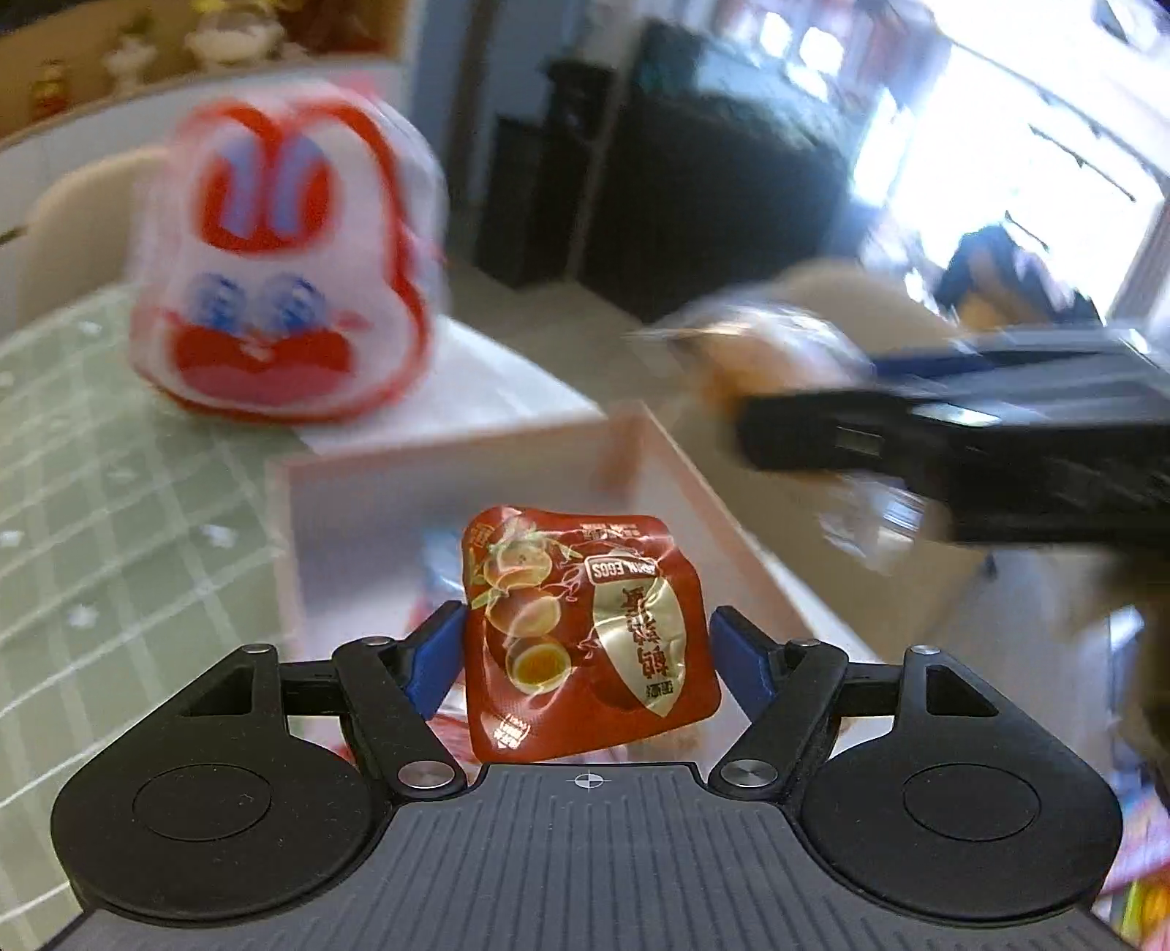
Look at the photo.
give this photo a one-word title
gripping
How far is the red egg snack pouch at pixel 586,630 from me, looking through this camera? Give it in cm.
13 cm
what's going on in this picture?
a black gripper with blue pads is holding a shiny red packet over an open box on a table, with a cartoon-faced bag and another gripper nearby.
how wide the red egg snack pouch at pixel 586,630 is? Give it in cm.
6 cm
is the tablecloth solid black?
no, it's green with white lines.
